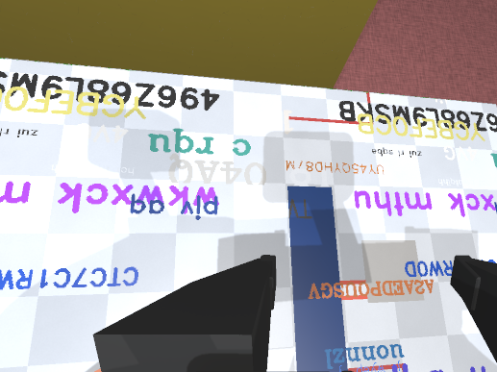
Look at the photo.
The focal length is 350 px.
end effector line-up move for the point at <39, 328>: 153 millimetres left / 46 millimetres down
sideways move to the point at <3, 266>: 175 millimetres left
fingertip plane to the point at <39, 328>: 24 millimetres
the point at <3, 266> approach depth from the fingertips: 37 millimetres
